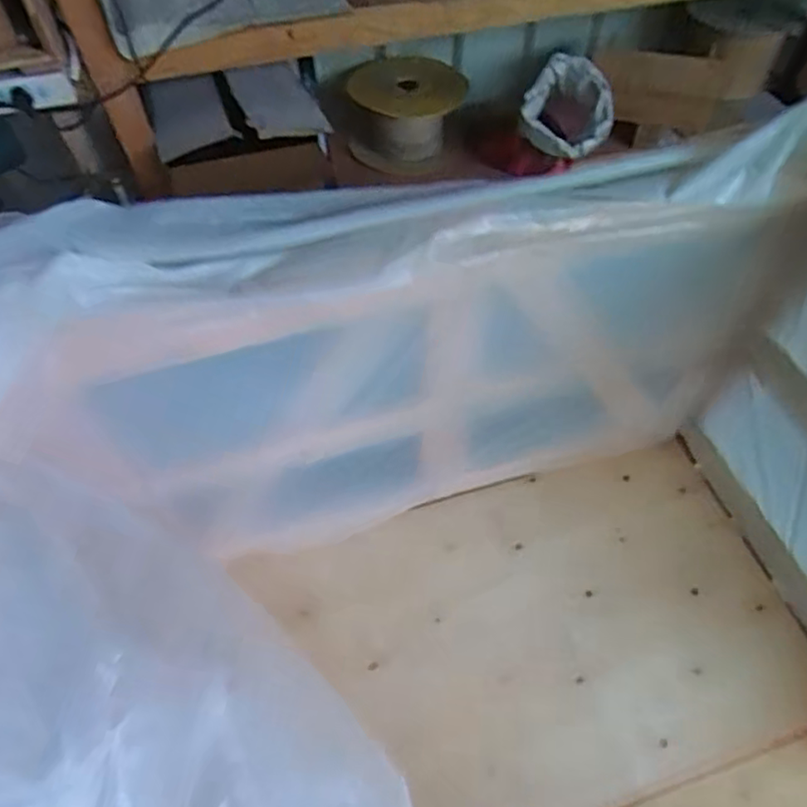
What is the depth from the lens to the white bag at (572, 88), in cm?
134.1
